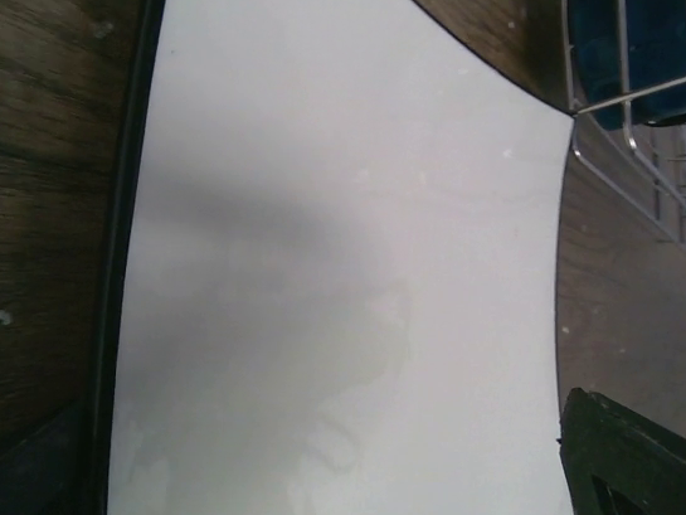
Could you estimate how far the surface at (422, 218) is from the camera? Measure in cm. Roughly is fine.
19 cm

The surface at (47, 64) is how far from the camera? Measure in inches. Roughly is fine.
4 in

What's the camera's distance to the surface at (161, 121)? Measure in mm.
109 mm

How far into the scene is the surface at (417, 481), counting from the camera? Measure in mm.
175 mm

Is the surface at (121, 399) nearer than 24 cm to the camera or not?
Yep

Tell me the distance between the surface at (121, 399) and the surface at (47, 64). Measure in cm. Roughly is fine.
7 cm

